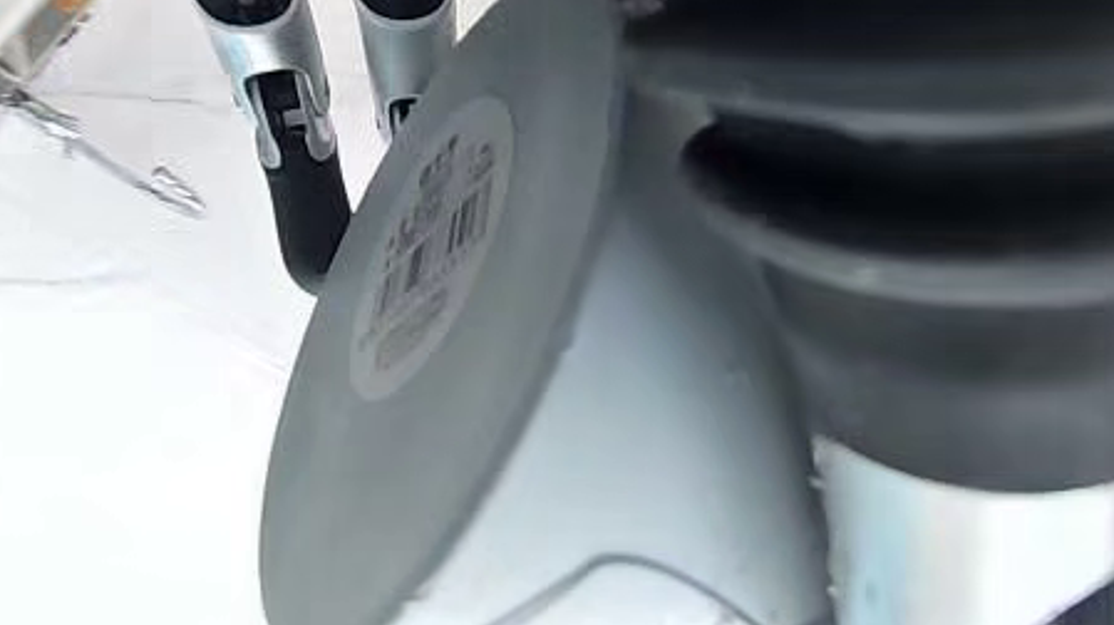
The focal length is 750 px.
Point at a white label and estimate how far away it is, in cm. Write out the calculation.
Location: (452, 199)
Edge pixels: (373, 398), (493, 98)
Apparent size = sqrt((493 - 373)**2 + (398 - 98)**2) = 323 px
True size ~ 4.2 cm
Distance from the camera = focal length * true size / apparent size = 750 * 4.2 / 323 = 9.8 cm
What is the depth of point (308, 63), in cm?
14.3
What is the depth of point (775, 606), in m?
0.080
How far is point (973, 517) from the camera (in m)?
0.062
